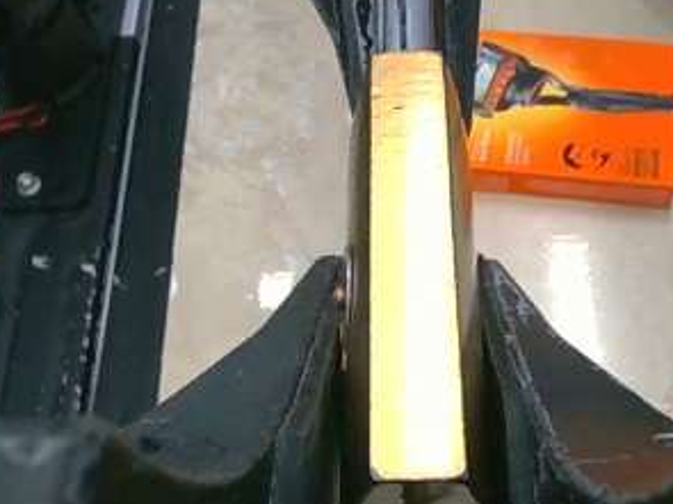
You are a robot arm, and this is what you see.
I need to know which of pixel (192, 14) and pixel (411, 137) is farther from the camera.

Pixel (192, 14)

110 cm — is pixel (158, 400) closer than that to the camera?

Yes

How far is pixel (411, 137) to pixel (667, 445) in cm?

~4.1 cm

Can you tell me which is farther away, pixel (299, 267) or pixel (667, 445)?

Pixel (299, 267)

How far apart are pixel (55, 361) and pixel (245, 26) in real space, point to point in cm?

~24.2 cm

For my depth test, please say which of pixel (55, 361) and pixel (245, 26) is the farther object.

Pixel (245, 26)

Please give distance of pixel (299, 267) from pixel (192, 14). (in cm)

~20.9 cm

